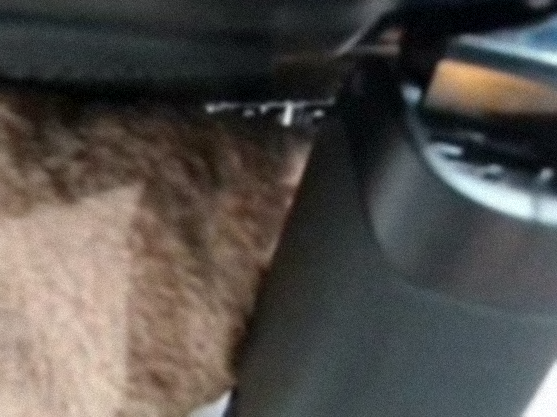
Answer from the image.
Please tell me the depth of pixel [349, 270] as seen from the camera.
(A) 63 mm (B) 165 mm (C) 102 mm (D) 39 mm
(A) 63 mm
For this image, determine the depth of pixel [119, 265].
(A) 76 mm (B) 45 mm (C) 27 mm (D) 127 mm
(A) 76 mm
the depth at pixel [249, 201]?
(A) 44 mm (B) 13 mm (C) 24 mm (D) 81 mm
(D) 81 mm
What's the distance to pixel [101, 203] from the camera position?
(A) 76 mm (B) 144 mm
(A) 76 mm
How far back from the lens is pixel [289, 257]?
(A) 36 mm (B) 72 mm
(B) 72 mm
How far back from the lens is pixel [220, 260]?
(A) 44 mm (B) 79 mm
(B) 79 mm
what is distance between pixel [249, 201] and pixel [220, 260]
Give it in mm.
10 mm
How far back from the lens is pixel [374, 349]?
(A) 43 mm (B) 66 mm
(B) 66 mm
